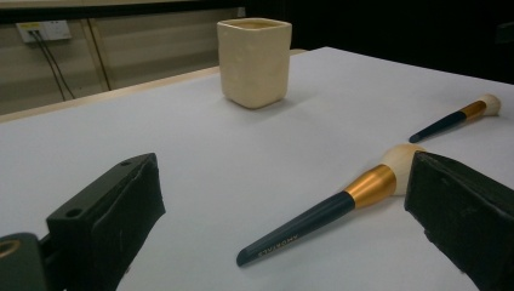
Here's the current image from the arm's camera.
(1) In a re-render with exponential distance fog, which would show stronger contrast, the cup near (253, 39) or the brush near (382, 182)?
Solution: The brush
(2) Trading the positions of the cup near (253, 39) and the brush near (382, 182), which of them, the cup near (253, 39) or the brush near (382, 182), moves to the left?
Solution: The brush
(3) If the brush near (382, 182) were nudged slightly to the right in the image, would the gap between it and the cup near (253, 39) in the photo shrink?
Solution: No
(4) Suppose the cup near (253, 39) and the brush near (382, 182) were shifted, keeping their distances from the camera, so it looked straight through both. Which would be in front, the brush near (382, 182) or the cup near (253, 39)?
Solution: The brush
